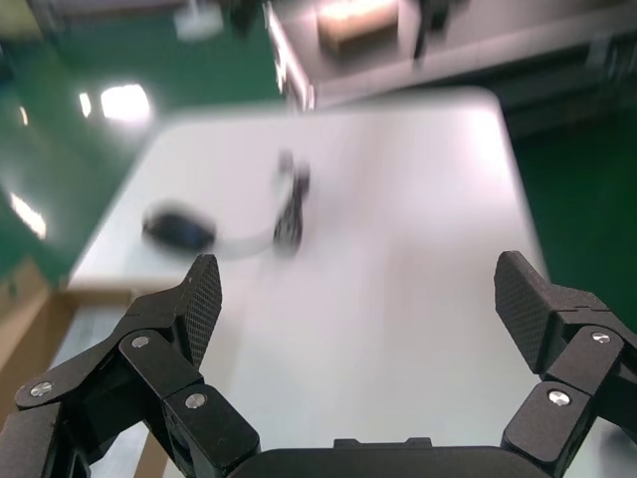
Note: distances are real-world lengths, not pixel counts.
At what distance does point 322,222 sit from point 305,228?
24 mm

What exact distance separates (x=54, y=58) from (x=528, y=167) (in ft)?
9.41

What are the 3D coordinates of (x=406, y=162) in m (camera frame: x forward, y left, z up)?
(0.609, -0.124, 0.107)

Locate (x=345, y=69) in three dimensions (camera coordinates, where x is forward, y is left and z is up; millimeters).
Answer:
(1294, -83, 506)

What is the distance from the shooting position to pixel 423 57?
4.285 feet

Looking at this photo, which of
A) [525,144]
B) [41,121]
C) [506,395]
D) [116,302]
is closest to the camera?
[506,395]

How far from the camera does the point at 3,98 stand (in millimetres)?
2515

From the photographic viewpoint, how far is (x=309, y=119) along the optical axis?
0.69 m

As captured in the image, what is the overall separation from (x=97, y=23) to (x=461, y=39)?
2.78 metres

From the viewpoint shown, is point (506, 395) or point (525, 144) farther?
point (525, 144)

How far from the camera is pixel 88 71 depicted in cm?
265.7

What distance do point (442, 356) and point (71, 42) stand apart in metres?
3.37

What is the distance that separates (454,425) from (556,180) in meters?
1.56

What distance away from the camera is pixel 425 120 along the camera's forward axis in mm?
662

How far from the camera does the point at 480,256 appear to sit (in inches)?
19.43

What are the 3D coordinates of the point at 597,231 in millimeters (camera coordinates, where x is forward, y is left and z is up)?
(1487, -982, 26)

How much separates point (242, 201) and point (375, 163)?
0.19 metres

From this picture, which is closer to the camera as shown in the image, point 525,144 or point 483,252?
point 483,252

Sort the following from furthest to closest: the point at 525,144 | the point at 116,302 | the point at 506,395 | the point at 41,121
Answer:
the point at 41,121 → the point at 525,144 → the point at 116,302 → the point at 506,395

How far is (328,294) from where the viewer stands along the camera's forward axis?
19.11 inches

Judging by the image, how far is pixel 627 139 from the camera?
1.78m

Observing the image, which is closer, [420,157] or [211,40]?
[420,157]

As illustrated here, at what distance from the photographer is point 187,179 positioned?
2.097 ft
